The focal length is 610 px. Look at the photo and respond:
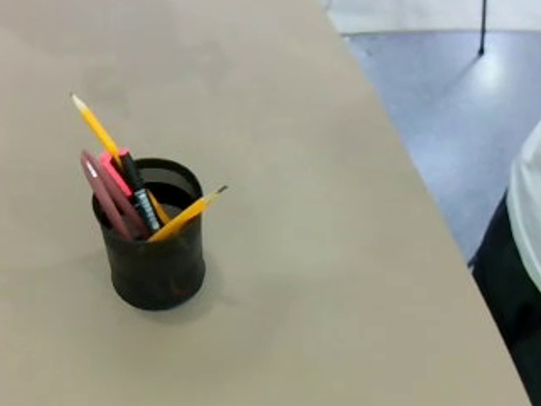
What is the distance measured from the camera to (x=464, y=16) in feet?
8.644

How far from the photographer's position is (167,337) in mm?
482

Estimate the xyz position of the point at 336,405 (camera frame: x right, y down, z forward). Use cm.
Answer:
(5.3, 15.5, 45.6)

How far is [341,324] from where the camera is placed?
0.503m

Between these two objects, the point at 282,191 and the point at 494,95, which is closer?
the point at 282,191

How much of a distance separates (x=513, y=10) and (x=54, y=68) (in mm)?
2604

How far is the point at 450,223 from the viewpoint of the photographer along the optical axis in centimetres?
184.9

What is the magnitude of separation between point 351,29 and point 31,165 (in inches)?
81.62

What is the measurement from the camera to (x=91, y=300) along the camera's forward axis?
0.499 metres

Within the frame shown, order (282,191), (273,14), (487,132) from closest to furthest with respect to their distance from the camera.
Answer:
(282,191), (273,14), (487,132)

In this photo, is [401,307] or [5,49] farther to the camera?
[5,49]

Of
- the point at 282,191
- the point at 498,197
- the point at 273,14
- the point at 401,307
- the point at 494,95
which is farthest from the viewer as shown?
the point at 494,95

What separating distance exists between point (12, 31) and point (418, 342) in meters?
0.630

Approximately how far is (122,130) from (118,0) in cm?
26.5

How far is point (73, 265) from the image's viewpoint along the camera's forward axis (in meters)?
0.520

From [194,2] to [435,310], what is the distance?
1.706 feet

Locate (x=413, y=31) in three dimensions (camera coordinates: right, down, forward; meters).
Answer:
(0.608, -0.738, 2.504)

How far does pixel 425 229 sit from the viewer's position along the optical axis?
57.5 cm

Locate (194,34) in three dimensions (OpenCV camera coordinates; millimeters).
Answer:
(-92, -213, 750)

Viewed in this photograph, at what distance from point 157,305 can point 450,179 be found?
1638mm

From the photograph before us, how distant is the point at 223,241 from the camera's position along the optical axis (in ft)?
1.796

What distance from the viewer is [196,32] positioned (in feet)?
2.470

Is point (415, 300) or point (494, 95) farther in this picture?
point (494, 95)
